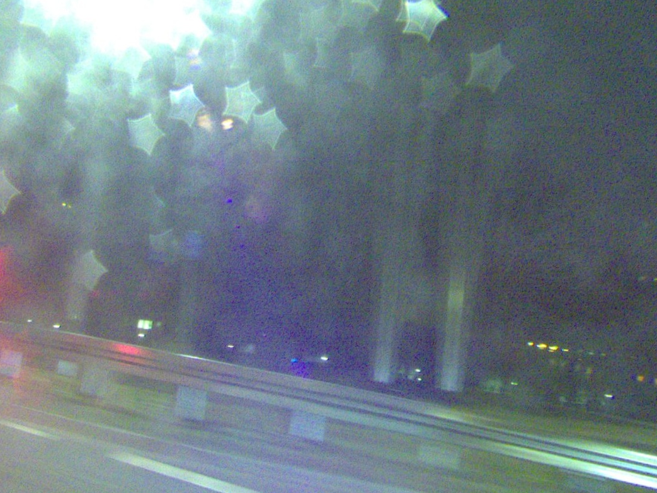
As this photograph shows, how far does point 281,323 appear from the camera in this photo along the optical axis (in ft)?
174

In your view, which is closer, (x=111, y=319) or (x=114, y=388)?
(x=114, y=388)

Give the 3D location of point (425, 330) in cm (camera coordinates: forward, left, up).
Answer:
(1982, -298, -253)

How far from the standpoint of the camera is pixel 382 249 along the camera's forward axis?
18395mm

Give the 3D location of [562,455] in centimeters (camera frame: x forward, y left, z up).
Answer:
(585, -211, -185)

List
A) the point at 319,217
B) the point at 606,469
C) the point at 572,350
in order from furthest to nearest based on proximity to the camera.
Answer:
the point at 319,217 > the point at 572,350 > the point at 606,469

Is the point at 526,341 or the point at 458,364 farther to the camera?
the point at 526,341

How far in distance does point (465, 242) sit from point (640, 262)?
67.3 metres

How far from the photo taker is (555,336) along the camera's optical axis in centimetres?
5550

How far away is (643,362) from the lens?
54.3m

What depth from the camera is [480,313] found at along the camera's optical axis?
54.0 metres

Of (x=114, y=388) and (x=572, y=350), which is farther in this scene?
(x=572, y=350)

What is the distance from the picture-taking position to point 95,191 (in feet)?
28.9

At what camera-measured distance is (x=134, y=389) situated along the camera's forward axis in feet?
27.5

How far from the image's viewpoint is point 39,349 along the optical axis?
22.2ft

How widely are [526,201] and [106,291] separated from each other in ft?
165

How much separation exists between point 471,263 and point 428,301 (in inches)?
70.3

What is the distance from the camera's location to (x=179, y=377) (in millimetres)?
6185

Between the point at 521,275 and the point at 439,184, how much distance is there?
1547 inches

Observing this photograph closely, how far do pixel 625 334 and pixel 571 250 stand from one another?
1748cm

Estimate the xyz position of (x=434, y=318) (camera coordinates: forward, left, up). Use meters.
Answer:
(19.27, -3.17, -2.12)

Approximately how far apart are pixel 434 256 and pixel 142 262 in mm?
44257

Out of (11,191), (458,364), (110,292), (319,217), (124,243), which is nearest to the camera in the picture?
(11,191)
